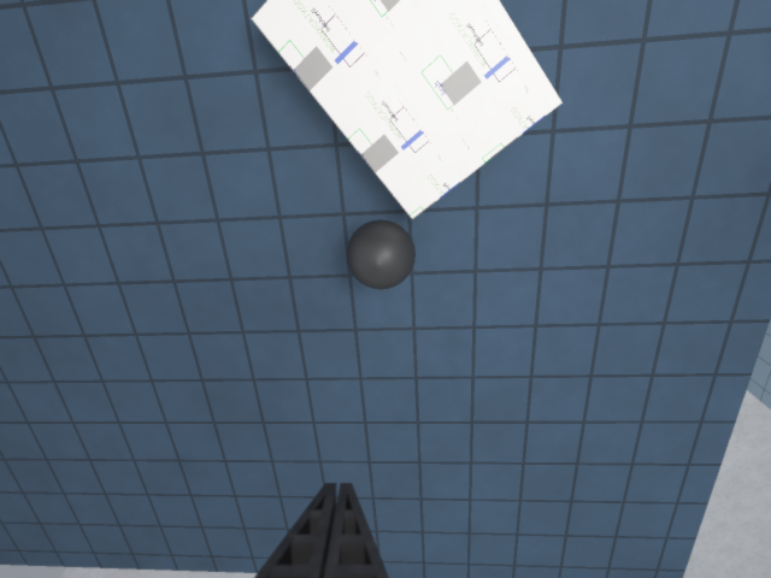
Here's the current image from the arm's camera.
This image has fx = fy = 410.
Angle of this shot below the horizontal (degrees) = 67
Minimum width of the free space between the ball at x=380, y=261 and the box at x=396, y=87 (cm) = 0.8
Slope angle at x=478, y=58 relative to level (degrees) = 0
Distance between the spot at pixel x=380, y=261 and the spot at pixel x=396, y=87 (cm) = 9.2
